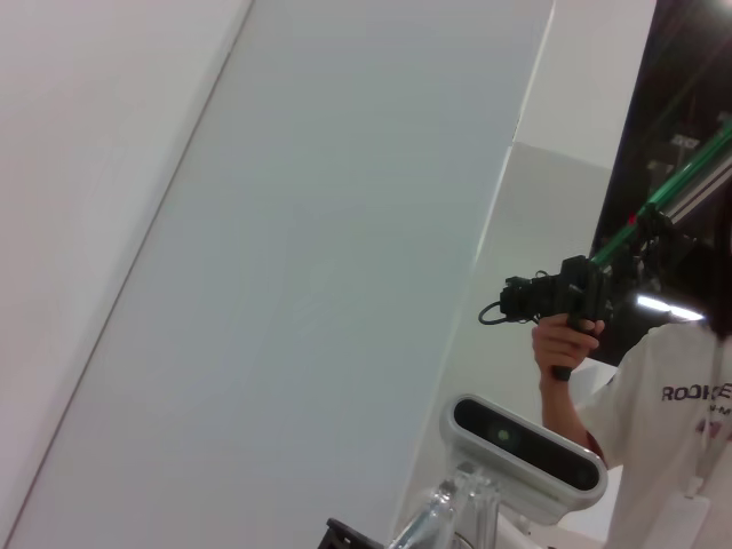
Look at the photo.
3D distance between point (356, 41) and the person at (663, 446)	67 cm
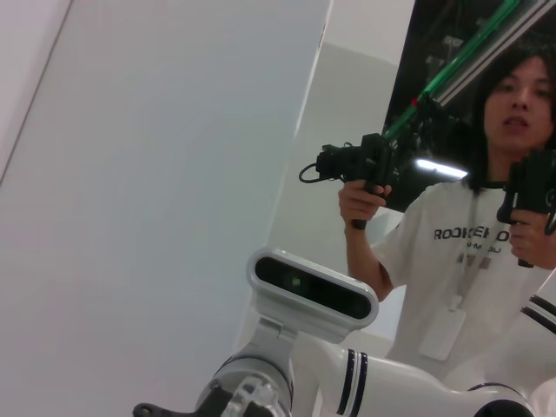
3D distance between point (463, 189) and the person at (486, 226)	9 cm
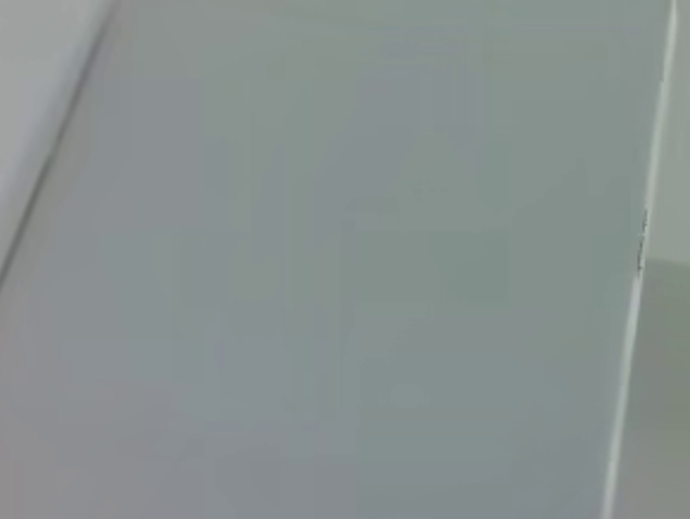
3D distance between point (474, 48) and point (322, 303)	22 cm
